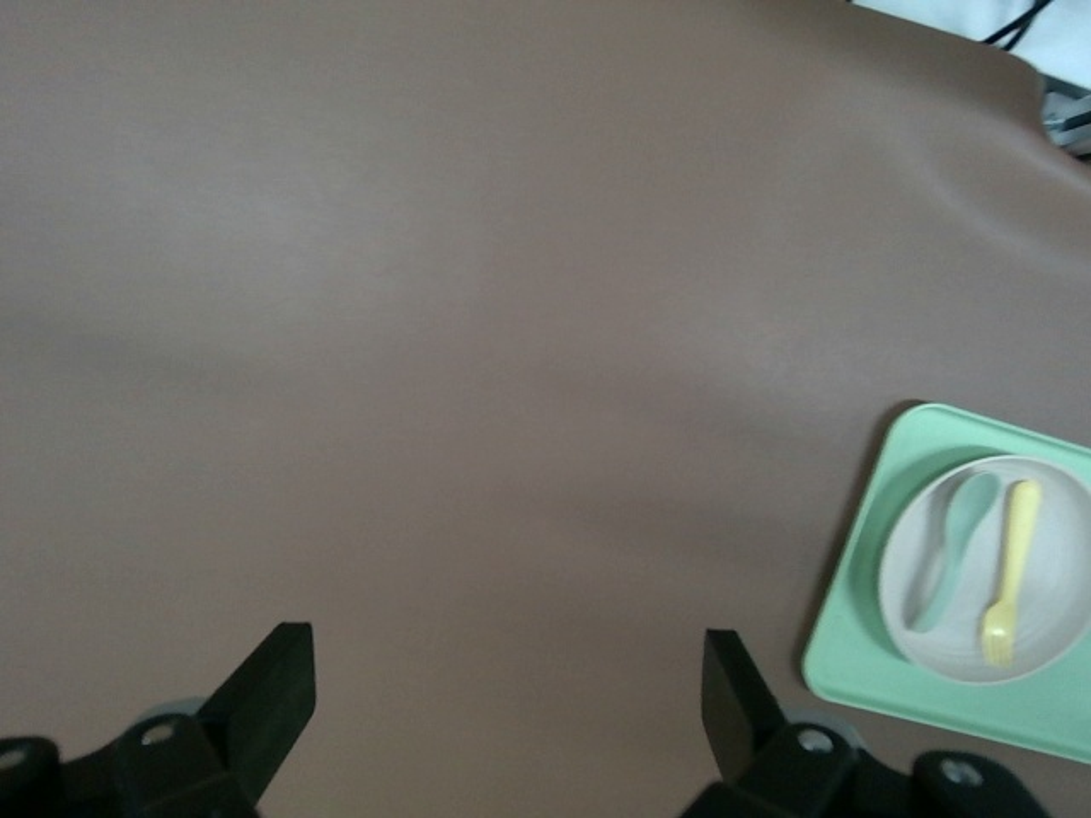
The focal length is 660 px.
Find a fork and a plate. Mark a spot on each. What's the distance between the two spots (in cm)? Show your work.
Fork: pixel (1025, 495), depth ~ 53.0 cm
Plate: pixel (1054, 600), depth ~ 55.2 cm
Offset across the image ~ 10.0 cm
Depth offset = 55.2 - 53.0 = 2.2 cm
Straight-line distance = sqrt(offset across the image**2 + depth offset**2) = sqrt(10.0**2 + 2.2**2) = 10.2 cm
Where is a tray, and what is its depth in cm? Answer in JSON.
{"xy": [854, 665], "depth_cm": 55.8}
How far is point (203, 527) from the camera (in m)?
0.507
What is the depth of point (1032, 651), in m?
0.554
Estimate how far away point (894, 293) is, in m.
0.519
